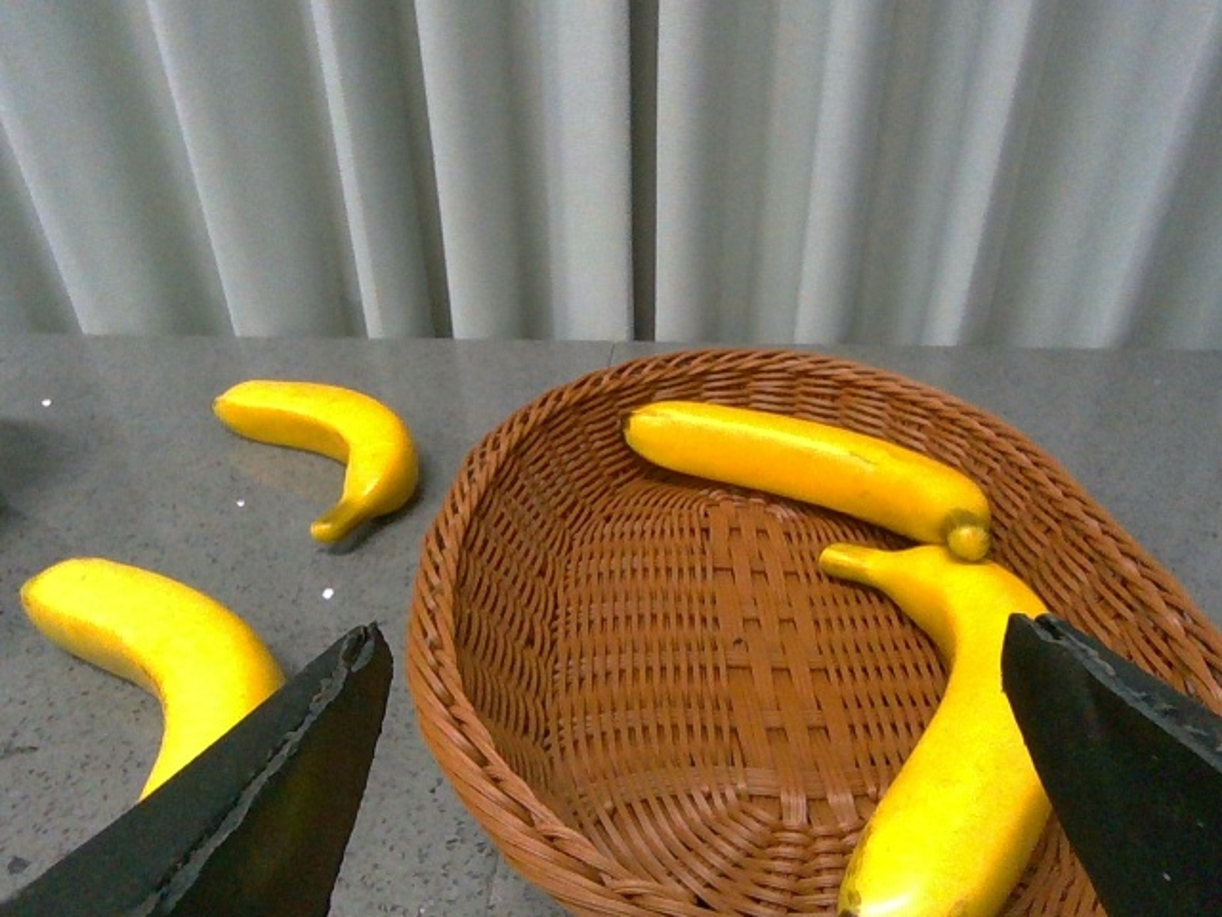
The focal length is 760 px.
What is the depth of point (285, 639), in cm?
33.4
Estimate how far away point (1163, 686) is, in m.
0.077
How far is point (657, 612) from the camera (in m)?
0.329
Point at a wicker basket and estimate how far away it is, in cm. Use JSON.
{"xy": [673, 717], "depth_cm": 28.0}
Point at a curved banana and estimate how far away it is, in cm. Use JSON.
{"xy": [881, 482], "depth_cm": 34.9}
